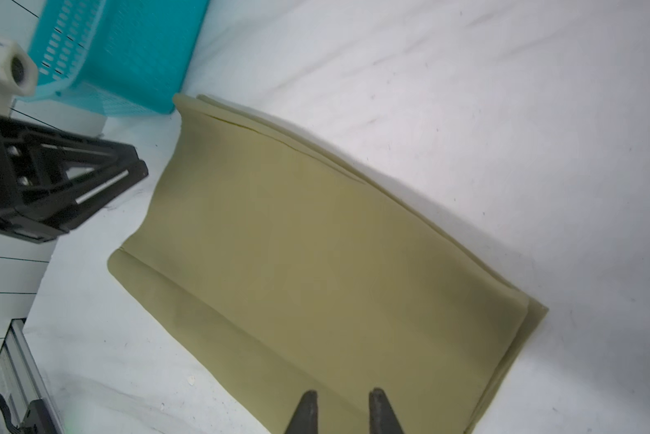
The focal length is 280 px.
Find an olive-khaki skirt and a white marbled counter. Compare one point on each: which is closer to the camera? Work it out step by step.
Olive-khaki skirt: at (301, 256), depth ≈ 24.5 cm
White marbled counter: at (513, 106), depth ≈ 19.2 cm
Depths: 19.2 < 24.5
Closer: white marbled counter
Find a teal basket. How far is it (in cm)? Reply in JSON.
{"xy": [129, 56], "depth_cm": 31.6}
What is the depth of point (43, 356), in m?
0.42
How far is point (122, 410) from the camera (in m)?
0.31
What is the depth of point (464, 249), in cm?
18.8
